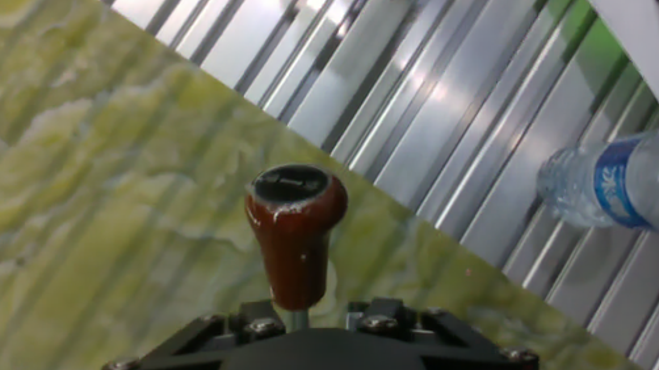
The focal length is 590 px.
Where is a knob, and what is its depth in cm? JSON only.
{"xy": [297, 197], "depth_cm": 25.3}
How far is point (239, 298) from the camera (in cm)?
43.6
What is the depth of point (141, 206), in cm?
43.7
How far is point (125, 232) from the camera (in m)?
0.435
